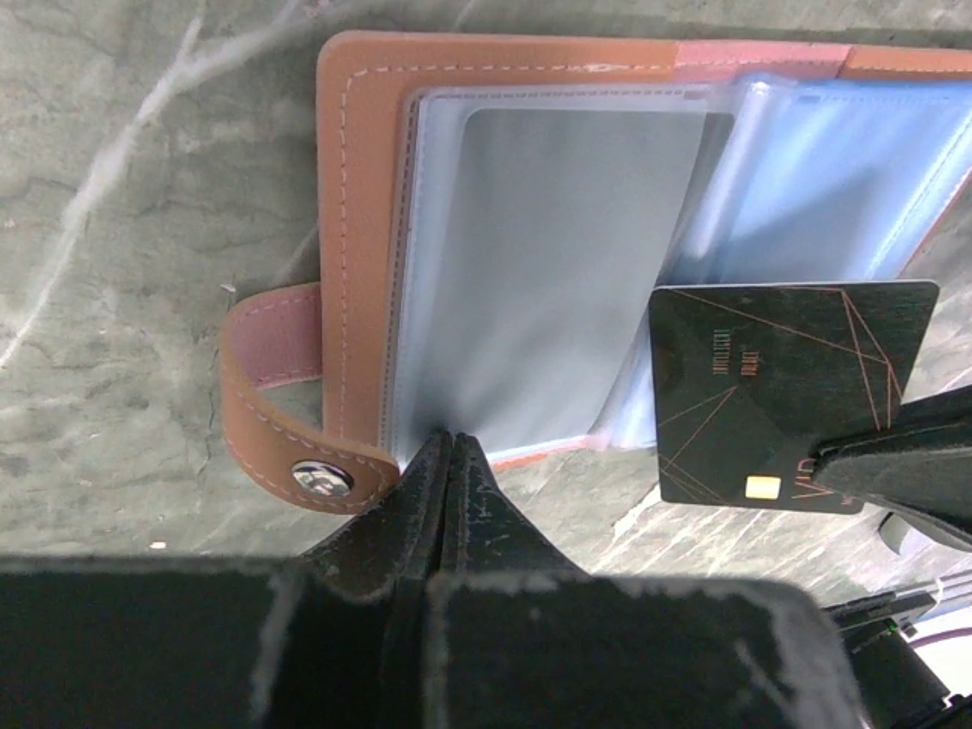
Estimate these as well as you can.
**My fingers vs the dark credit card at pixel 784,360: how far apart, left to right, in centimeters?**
Right 7.4 centimeters

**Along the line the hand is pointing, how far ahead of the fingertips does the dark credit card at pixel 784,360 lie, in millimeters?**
About 13 millimeters

